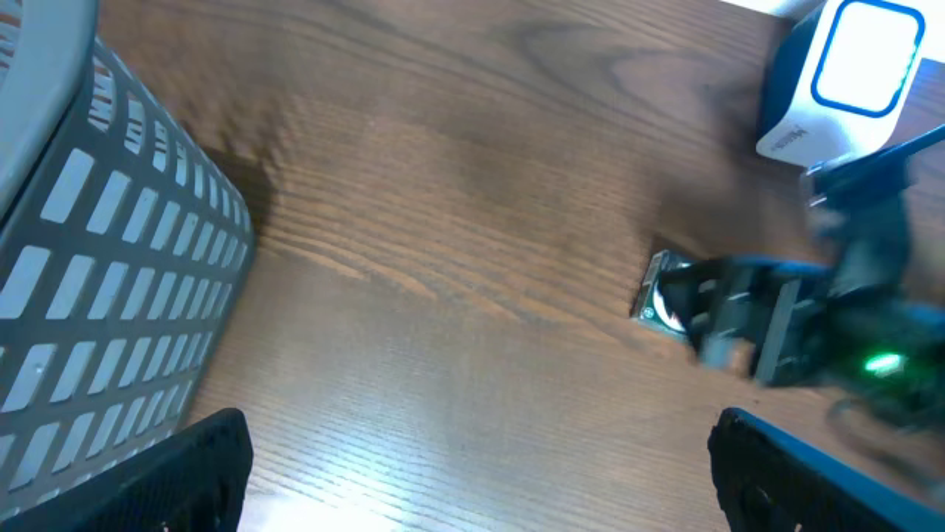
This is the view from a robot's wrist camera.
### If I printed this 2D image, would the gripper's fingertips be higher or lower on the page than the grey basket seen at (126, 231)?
Lower.

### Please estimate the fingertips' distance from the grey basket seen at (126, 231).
0.193m.

